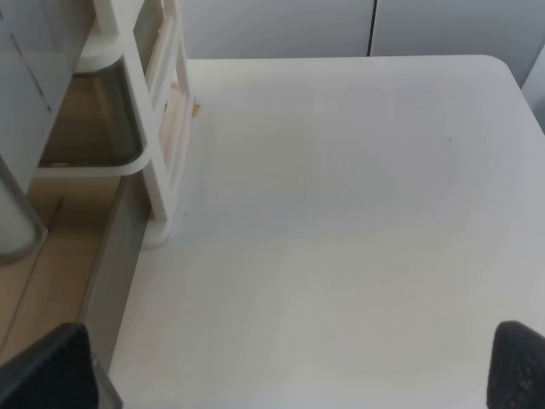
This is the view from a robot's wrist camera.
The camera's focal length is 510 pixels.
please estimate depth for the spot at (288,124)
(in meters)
Looks like 0.530m.
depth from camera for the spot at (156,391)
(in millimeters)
It's 348mm away.
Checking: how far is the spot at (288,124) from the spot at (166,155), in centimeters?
Straight line: 14.3cm.
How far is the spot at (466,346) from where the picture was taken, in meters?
The depth is 0.358m.
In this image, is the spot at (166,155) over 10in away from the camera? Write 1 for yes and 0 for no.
1
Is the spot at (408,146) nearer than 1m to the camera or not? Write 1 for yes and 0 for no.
1
